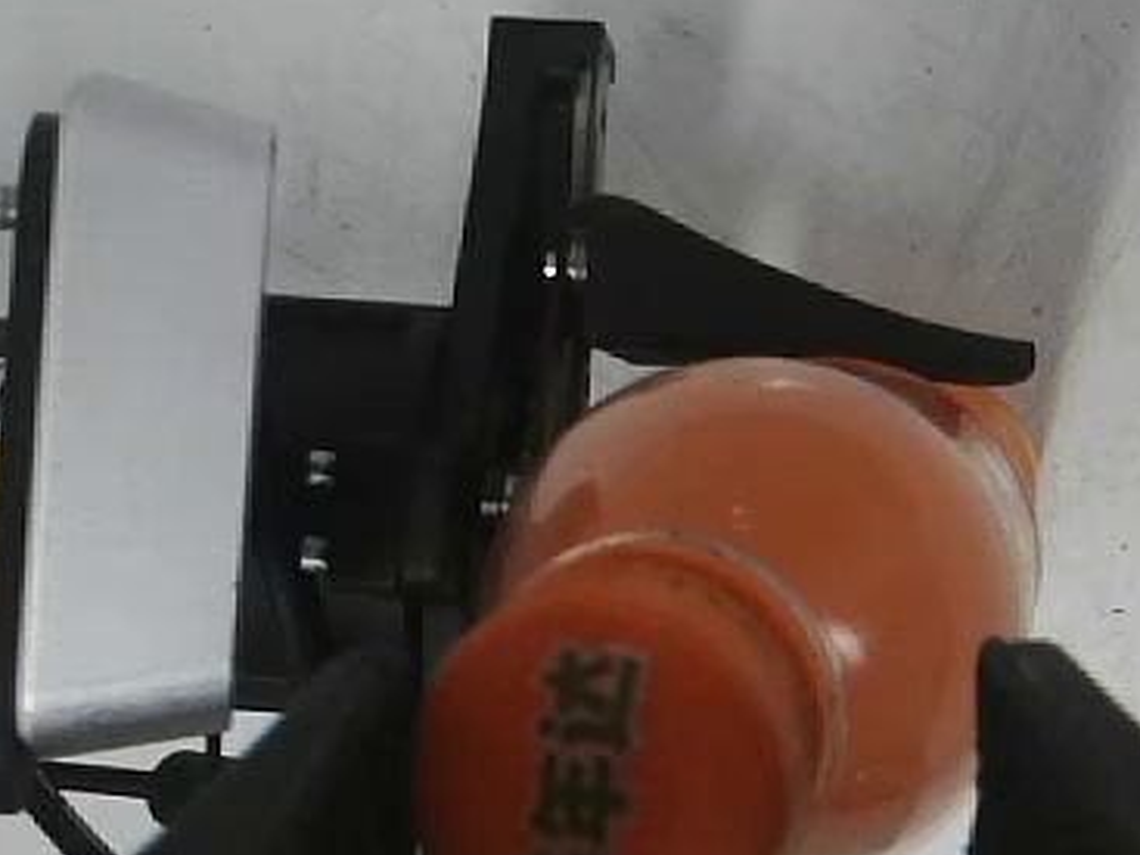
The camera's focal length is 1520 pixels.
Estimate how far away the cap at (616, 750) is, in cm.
11.1
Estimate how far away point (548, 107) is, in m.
0.24
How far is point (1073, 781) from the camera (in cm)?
9.5
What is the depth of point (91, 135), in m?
0.16
